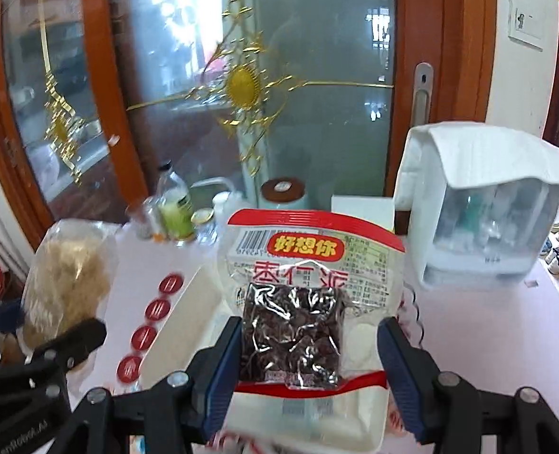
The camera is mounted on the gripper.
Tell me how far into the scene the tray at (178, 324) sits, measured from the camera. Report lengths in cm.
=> 40.3 cm
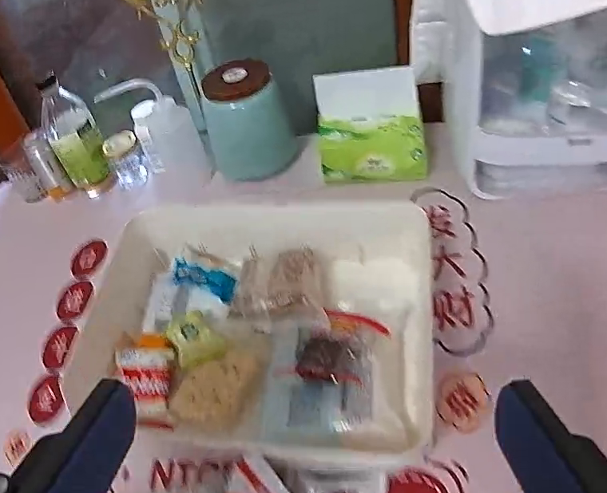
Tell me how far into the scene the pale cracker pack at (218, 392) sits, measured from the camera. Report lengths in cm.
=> 41.7 cm
